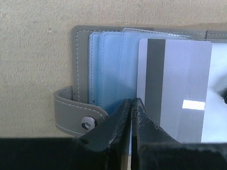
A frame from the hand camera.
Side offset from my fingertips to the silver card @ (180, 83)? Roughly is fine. Around 37 millimetres right.
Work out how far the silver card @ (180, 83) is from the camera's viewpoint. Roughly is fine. 154 millimetres from the camera.
